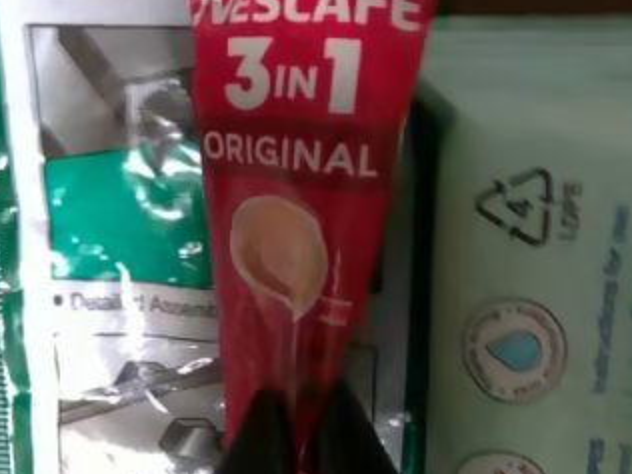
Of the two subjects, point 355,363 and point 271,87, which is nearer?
point 271,87

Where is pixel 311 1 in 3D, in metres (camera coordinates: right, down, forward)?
(-0.001, -0.027, 0.074)

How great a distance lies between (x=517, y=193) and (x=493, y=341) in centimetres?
1.9

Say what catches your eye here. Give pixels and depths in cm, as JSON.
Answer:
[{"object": "red sachet", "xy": [307, 107], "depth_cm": 7.6}, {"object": "pale green wipes pack", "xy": [617, 287], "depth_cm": 7.9}]

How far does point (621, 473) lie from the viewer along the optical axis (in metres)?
0.08

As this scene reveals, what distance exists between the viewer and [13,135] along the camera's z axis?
0.293 ft

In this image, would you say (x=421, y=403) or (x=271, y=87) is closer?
(x=271, y=87)

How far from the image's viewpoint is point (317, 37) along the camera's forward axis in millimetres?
74

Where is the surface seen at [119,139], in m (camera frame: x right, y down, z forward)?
(-0.027, -0.013, 0.087)

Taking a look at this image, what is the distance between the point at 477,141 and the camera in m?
0.08

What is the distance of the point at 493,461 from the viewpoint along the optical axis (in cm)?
8.5

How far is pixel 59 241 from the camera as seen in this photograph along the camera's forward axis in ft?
0.31

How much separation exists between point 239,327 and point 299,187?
0.068 feet

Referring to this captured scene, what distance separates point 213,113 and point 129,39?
0.02 m

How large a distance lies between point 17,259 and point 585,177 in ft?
0.26

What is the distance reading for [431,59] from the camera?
0.09 metres

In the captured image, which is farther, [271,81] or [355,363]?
[355,363]

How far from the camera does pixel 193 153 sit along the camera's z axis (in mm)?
87
